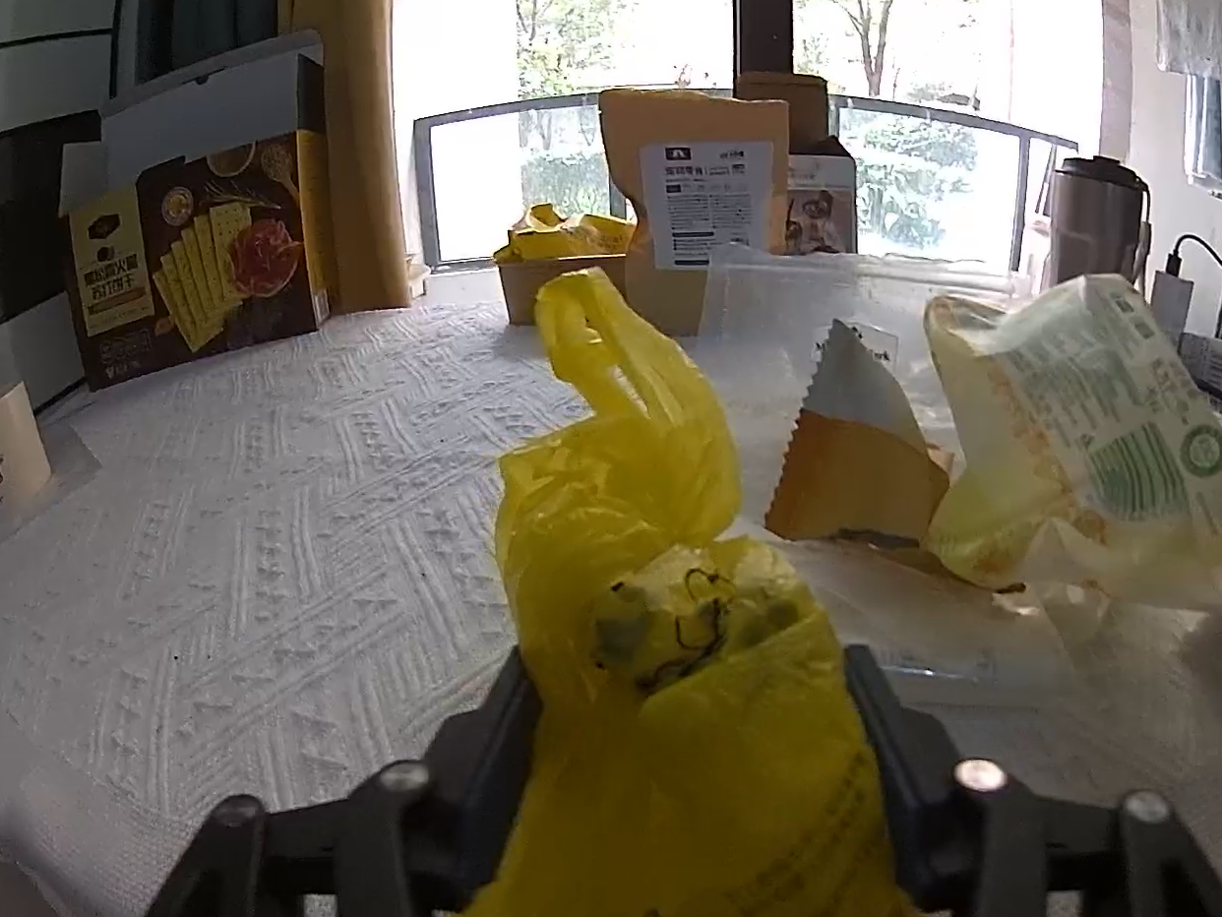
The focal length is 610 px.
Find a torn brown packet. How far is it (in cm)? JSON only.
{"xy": [851, 459], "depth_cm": 17.4}
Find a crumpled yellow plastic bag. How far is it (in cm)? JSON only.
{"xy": [684, 714], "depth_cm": 8.0}
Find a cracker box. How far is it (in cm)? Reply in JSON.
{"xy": [194, 264], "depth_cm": 43.3}
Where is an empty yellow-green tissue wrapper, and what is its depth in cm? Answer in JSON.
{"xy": [1099, 459], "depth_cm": 12.8}
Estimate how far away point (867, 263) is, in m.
0.256
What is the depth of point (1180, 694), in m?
0.136
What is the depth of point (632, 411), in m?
0.115
